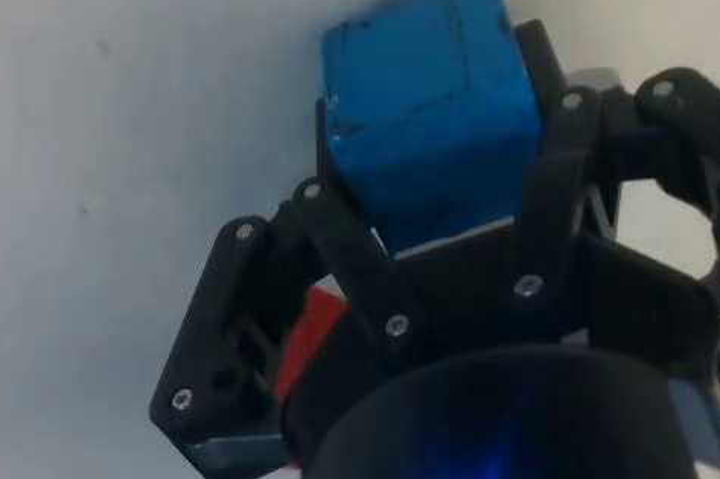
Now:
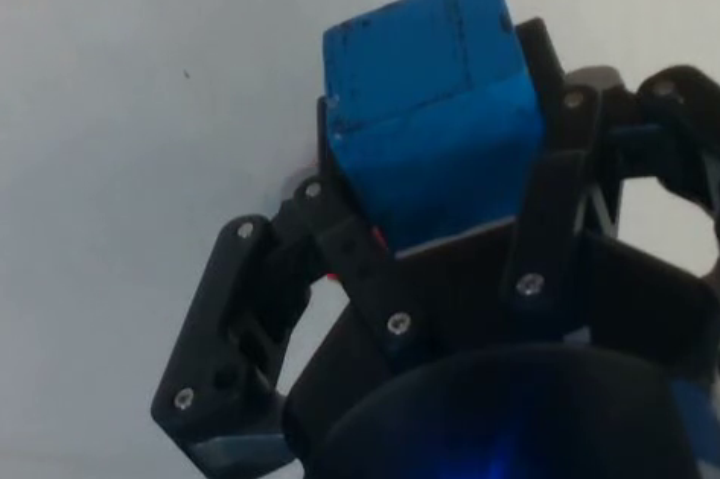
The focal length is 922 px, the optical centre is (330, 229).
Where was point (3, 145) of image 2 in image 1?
out of view
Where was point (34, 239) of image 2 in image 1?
out of view
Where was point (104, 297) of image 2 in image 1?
out of view
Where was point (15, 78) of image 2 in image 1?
out of view
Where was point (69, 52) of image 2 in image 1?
out of view
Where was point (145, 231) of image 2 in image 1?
[45, 395]
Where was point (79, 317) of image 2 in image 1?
out of view
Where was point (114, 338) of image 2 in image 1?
out of view
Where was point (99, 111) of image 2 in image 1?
out of view
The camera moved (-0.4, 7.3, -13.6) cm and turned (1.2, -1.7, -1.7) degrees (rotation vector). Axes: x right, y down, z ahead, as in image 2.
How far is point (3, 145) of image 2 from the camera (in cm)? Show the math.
Same point in image 1: out of view, so can't triangulate
Depth ≈ 48.7 cm
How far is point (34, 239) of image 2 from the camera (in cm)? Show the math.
Same point in image 1: out of view, so can't triangulate
Depth ≈ 53.4 cm
